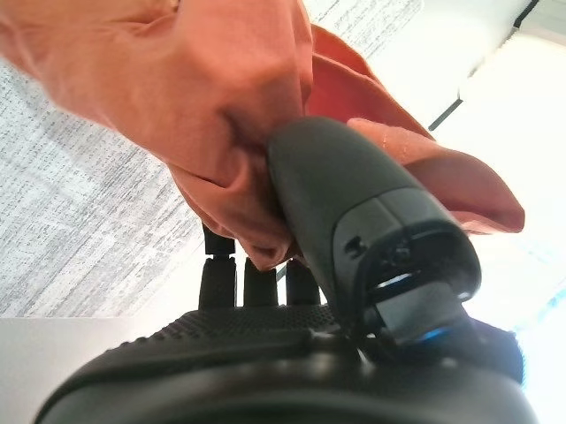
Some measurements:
The distance from the camera to the spot at pixel [327, 19] is 83.2 cm.
The camera depth at the spot at pixel [43, 101] is 57.8 cm.
The depth of the spot at pixel [354, 35] is 92.5 cm.
From the viewpoint of this photo, the spot at pixel [357, 37] is 93.7 cm away.
The spot at pixel [357, 37] lies at a distance from the spot at pixel [327, 19] of about 16.2 cm.
As the crow flies, the spot at pixel [354, 35] to the spot at pixel [43, 101] is 90.8 cm.
